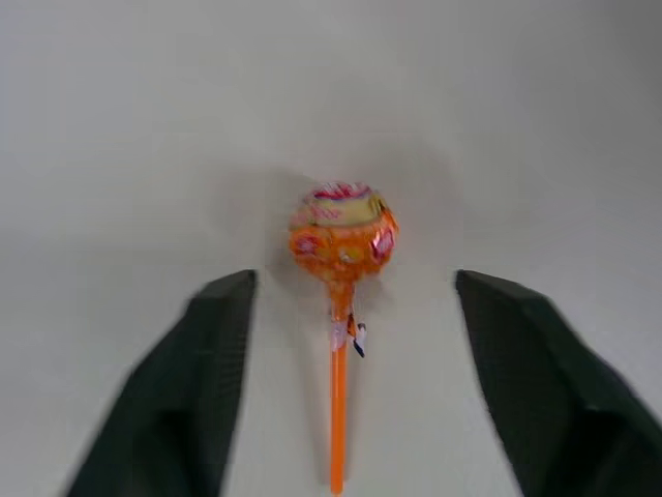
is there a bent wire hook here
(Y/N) N.
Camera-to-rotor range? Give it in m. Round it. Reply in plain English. The camera can't see the rotor from here.
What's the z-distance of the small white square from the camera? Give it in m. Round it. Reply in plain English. This image doesn't seem to have a small white square in it.
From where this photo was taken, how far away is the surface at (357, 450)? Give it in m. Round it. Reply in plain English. Around 0.11m.
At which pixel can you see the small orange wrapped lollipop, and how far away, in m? (341, 243), 0.10m
